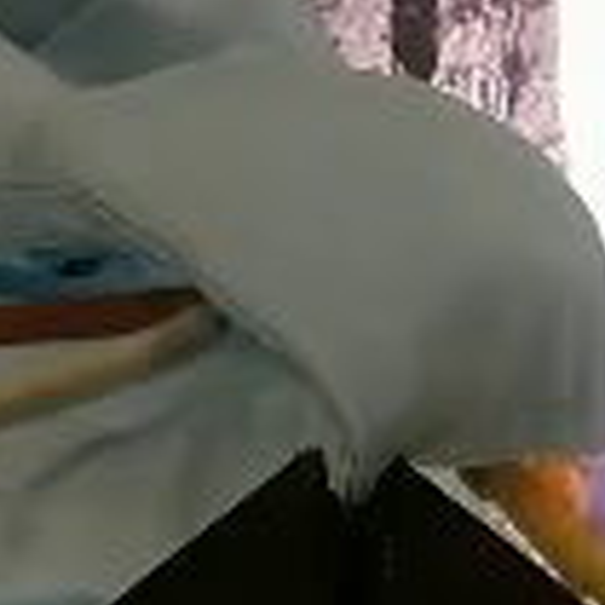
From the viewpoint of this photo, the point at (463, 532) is 0.136 m away.
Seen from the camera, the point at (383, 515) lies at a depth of 0.143 m.
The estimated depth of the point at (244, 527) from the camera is 0.136 m.
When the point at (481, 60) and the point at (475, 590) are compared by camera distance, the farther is the point at (481, 60).
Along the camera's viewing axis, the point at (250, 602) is 0.117 m out.
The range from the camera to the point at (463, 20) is 0.464 m.
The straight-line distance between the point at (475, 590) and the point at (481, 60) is 0.365 m.
